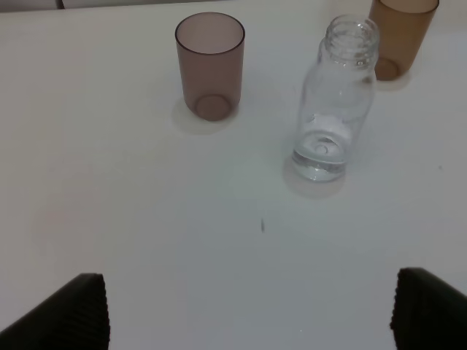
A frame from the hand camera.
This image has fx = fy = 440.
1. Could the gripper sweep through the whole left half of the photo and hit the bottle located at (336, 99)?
no
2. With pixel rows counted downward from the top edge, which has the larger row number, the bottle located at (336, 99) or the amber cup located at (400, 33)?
the bottle
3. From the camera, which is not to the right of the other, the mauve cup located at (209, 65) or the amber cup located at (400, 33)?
the mauve cup
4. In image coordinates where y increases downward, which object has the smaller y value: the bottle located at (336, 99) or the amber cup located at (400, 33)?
the amber cup
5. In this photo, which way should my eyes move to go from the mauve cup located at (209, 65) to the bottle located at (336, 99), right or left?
right
